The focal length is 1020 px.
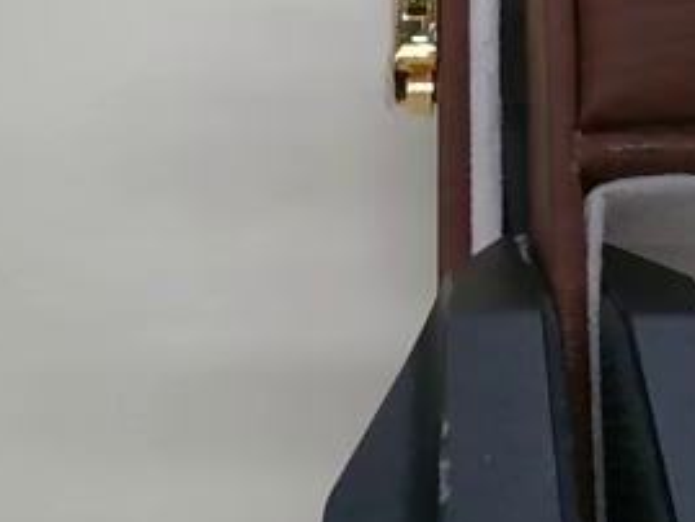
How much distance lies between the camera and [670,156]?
3.09 inches

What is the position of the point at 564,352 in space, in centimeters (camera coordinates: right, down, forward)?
(1.6, 0.7, 7.2)

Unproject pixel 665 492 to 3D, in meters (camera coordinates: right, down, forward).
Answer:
(0.020, 0.015, 0.062)

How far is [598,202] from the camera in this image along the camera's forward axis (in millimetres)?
81

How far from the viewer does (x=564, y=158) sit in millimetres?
80

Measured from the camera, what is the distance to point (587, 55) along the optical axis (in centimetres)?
8.5

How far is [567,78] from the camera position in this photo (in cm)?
8.2

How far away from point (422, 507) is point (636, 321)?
21mm

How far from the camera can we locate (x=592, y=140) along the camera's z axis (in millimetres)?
81

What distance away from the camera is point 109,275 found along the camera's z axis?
16.8 centimetres

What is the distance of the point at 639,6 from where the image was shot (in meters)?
0.085

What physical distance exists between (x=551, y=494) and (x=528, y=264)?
23 millimetres

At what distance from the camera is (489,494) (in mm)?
63

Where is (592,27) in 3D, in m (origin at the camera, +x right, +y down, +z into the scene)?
(0.021, -0.021, 0.086)
